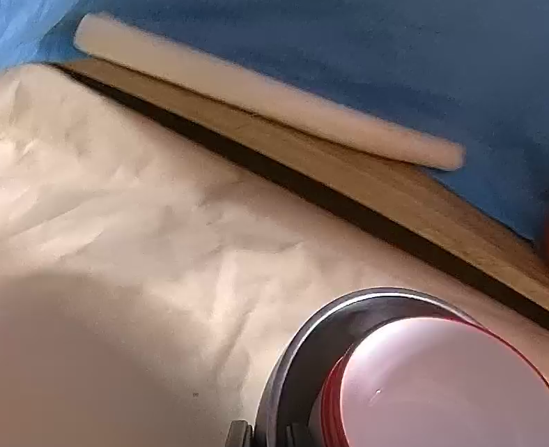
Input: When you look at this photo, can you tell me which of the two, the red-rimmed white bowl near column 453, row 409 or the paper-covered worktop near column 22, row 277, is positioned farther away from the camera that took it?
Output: the paper-covered worktop
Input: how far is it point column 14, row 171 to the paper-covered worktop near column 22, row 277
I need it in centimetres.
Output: 7.4 centimeters
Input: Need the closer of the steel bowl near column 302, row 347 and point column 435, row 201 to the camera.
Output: the steel bowl near column 302, row 347
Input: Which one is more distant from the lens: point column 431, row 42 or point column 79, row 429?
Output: point column 431, row 42
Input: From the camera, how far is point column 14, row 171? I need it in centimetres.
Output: 26.3 centimeters
